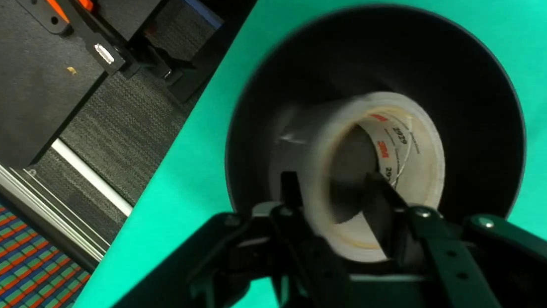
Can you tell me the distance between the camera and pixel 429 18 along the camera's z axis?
0.638 feet

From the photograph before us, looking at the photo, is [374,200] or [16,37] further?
[16,37]

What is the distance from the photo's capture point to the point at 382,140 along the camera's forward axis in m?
0.238

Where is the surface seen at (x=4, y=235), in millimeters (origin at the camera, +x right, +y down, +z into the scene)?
(-749, 226, 1006)

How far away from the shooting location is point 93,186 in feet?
3.953

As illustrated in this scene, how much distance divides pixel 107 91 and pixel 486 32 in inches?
44.00

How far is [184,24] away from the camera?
1086 mm

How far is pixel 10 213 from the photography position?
107.4cm

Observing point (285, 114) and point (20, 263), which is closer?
point (285, 114)

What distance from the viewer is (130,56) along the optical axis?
31.4cm

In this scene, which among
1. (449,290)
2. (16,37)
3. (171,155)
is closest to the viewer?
(449,290)

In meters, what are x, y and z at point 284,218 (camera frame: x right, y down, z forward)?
(0.004, 0.022, 0.124)

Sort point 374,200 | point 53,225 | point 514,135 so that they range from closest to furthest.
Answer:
1. point 374,200
2. point 514,135
3. point 53,225

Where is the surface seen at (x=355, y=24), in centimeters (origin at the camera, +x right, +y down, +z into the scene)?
(4.8, -7.5, 21.2)

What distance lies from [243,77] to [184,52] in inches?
35.53

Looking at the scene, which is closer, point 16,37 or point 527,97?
point 527,97

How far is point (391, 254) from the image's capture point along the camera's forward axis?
14.4 centimetres

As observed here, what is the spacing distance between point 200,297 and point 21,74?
0.362m

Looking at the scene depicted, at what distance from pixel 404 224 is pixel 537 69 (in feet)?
0.672

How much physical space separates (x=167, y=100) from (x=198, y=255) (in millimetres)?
1094

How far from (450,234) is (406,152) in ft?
0.366

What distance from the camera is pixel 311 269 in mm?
91

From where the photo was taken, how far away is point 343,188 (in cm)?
25.5
